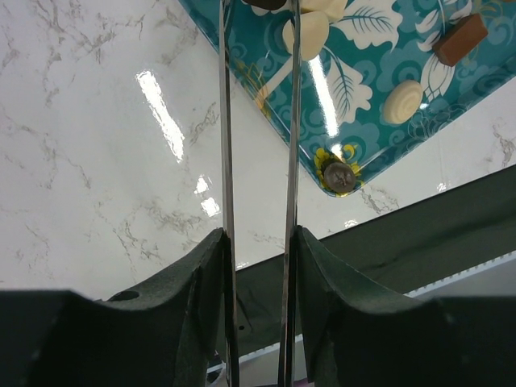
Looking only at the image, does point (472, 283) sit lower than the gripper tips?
Yep.
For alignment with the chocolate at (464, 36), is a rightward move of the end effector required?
Yep
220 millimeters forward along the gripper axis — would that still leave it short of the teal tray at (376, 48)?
Nope
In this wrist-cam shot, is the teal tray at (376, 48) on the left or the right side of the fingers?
I'd say right.
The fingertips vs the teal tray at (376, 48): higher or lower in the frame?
In the frame, the fingertips appear lower than the teal tray at (376, 48).
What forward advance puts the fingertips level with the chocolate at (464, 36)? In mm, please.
Roughly 169 millimeters ahead of the tips.
